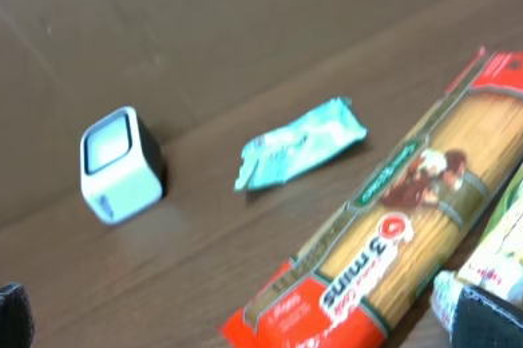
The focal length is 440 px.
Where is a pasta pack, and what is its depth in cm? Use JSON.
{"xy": [308, 331], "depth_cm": 23.8}
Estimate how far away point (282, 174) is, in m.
0.42
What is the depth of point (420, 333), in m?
0.24
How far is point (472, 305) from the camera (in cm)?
8.7
